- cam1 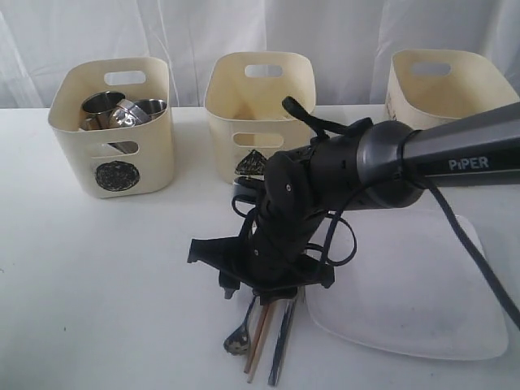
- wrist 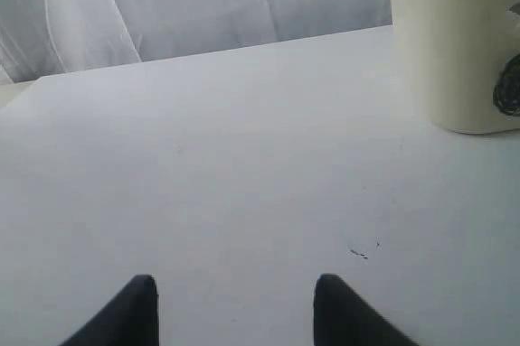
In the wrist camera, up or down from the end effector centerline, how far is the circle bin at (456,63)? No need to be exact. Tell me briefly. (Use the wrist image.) 0.04 m up.
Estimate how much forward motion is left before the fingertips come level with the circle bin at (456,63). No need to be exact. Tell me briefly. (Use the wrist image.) 0.27 m forward.
